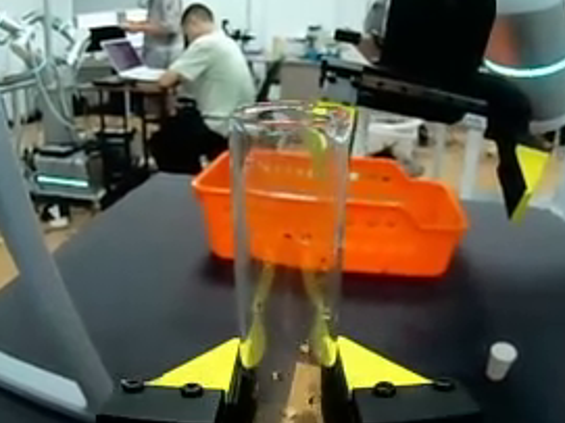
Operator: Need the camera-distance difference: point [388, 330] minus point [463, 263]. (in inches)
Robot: about -4.3 inches
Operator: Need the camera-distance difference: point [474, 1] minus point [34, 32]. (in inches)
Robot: about -78.6 inches
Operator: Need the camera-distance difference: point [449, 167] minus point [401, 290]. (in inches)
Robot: about 114.3 inches
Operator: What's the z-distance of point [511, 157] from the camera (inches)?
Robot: about 8.3 inches
